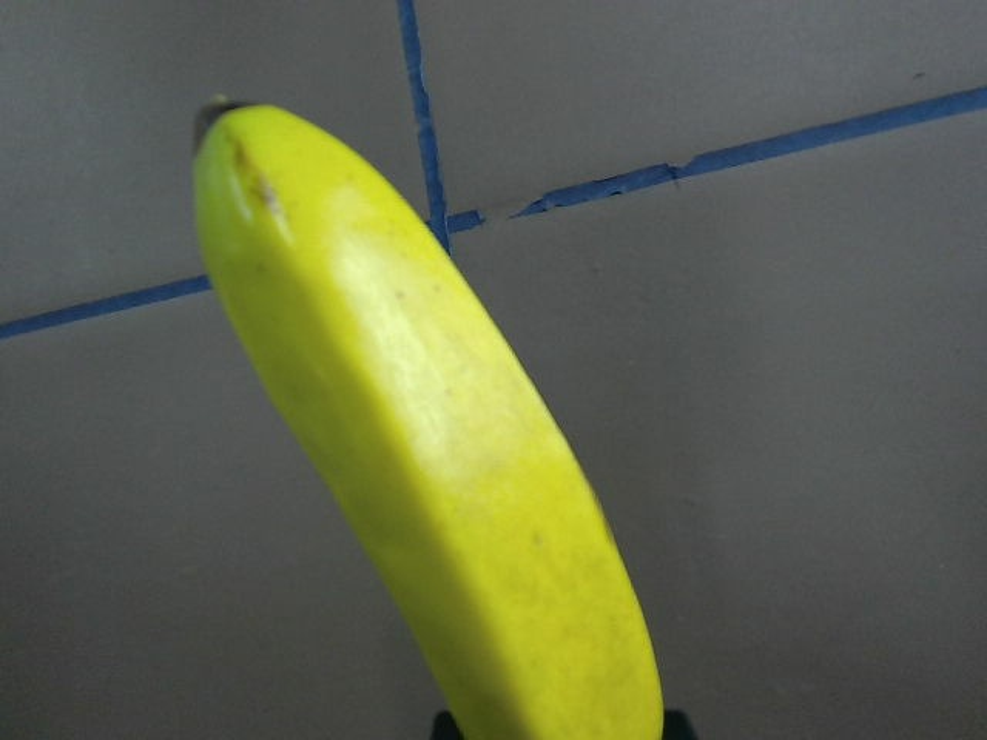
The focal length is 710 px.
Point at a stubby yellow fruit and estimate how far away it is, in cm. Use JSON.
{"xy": [381, 361], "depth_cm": 10.1}
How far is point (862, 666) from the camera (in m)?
0.322
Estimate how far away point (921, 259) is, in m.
0.329
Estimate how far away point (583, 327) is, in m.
0.369
